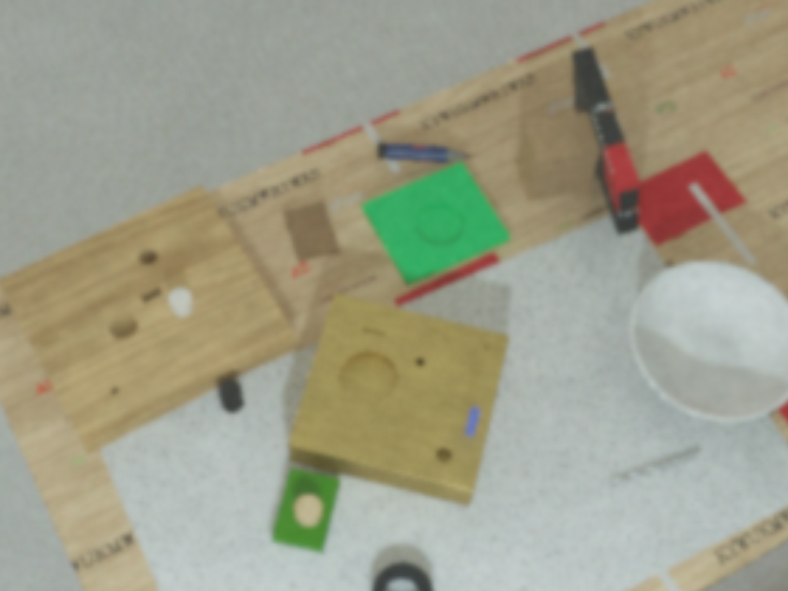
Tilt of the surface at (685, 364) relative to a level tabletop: 1 degree
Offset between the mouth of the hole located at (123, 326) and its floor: 0.5 inches
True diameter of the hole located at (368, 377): 2.0 inches
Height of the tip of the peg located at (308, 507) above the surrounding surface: 0.7 inches
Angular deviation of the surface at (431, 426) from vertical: 90 degrees
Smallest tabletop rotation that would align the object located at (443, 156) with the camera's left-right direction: 2 degrees
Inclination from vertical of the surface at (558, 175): 0 degrees
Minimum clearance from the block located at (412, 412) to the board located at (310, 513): 0.3 inches
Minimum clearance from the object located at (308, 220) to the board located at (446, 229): 1.4 inches
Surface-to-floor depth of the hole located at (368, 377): 0.5 inches
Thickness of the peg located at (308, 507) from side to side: 0.9 inches
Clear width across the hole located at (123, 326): 1.0 inches
